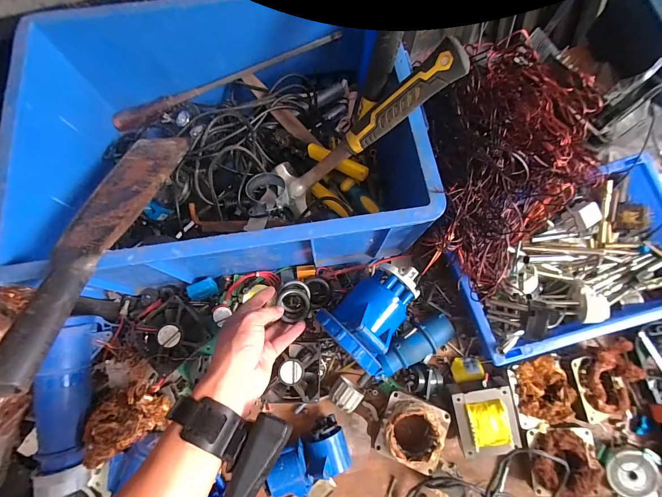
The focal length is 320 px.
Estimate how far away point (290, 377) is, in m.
0.434
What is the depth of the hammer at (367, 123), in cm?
39.2
